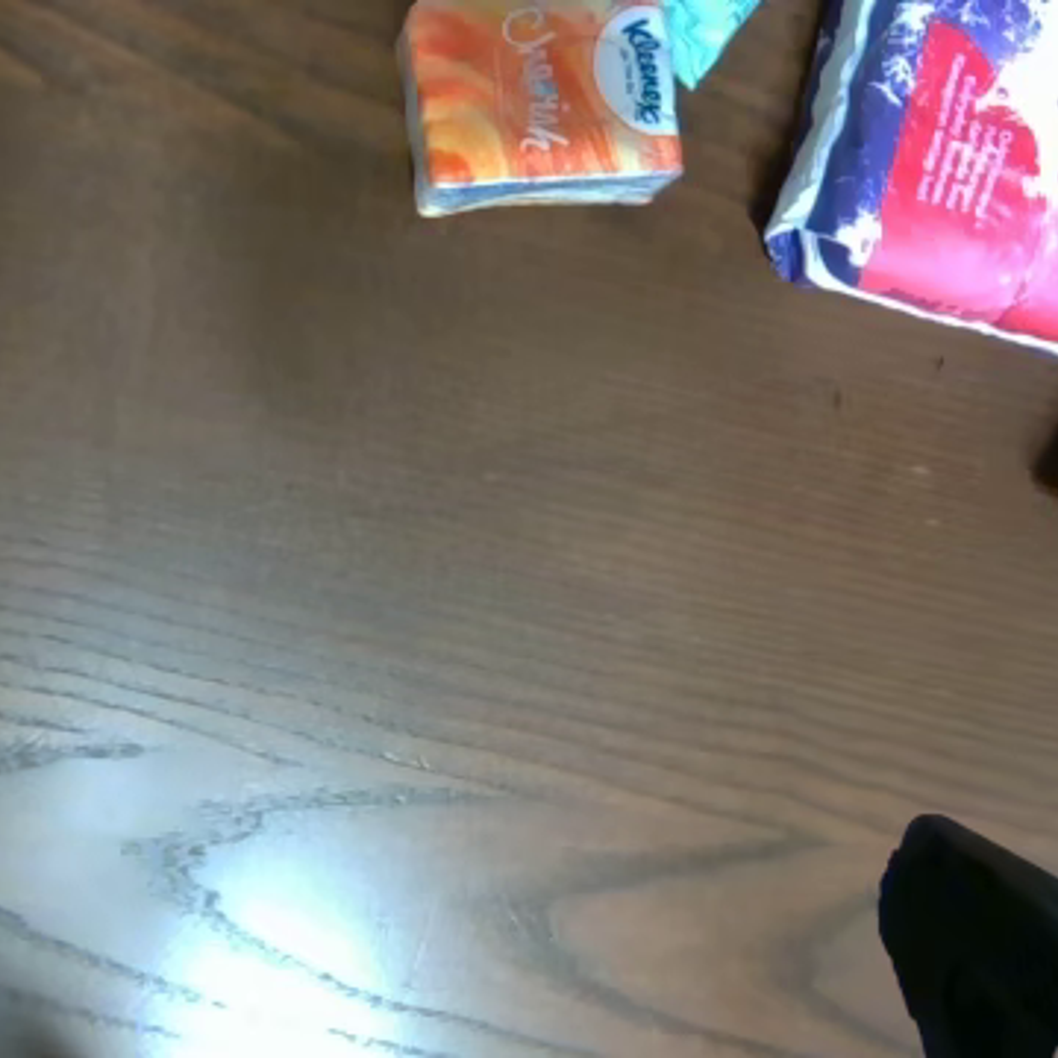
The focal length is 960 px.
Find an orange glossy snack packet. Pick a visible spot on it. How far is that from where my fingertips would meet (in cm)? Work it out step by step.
Where the fingertips would meet: at (414, 868), depth ≈ 9.5 cm
Orange glossy snack packet: at (539, 77), depth ≈ 25.6 cm
Forward = object depth - fingertip depth = 25.6 - 9.5 = 16.1 cm
Right of the fingertips ≈ 3.2 cm
Down from the fingertips ≈ -15.6 cm
Distance = √(forward² + right² + down²) = √(16.1² + 3.2² + (-15.6)²) = 22.6 cm
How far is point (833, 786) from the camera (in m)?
0.32
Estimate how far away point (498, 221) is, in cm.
28.8
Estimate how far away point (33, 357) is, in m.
0.27
